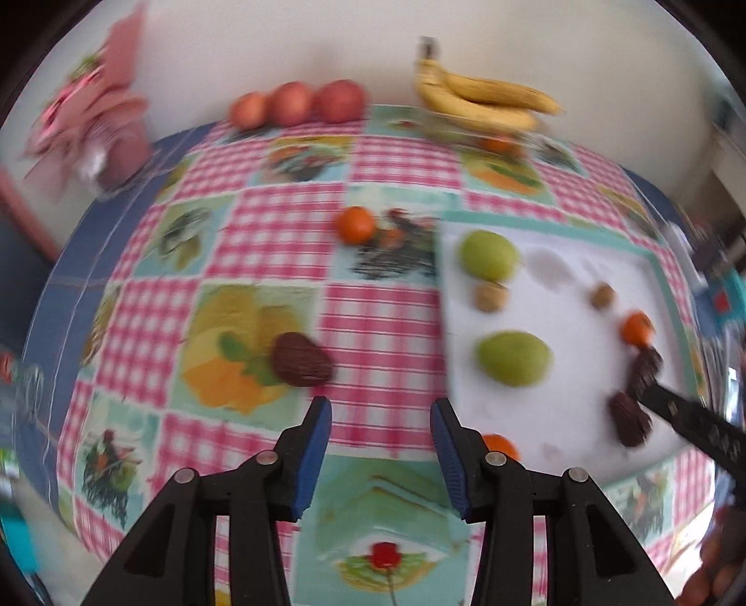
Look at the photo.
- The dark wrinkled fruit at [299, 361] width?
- 0.043 metres
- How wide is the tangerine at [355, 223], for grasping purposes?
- 0.032 metres
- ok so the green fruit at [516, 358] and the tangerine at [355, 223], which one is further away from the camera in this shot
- the tangerine
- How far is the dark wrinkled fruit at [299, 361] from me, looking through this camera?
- 0.176 metres
